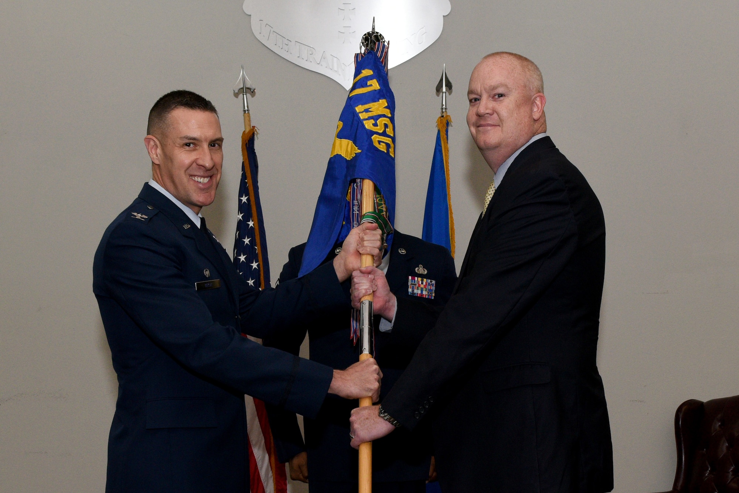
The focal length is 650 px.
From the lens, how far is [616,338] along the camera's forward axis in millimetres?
3869

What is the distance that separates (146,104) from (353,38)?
50.0 inches

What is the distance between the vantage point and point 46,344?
11.7 feet

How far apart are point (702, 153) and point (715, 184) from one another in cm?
21

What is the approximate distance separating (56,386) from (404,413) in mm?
2483

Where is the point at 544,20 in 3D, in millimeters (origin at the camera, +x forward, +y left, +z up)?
(3932, -1056, 1369)

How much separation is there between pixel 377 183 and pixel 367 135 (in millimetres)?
206

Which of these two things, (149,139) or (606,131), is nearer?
(149,139)

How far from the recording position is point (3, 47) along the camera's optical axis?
363 centimetres

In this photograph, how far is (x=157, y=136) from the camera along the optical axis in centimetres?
219

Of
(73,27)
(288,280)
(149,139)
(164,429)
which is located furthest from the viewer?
(73,27)

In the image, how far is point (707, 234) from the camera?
12.9 ft

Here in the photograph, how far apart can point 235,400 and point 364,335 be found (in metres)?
0.48

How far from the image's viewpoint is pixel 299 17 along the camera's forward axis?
153 inches

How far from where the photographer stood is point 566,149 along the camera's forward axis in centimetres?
393

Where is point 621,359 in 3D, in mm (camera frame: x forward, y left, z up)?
(3865, -1500, -671)

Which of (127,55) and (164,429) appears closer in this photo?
(164,429)

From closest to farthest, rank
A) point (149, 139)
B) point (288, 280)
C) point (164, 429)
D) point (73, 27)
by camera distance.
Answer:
point (164, 429) < point (149, 139) < point (288, 280) < point (73, 27)

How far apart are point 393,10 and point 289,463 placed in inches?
105

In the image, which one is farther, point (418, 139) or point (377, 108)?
point (418, 139)

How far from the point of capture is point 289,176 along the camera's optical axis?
3.83 meters

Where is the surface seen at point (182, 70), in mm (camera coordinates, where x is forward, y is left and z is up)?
(3732, 1075, 1009)

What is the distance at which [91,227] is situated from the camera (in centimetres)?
364
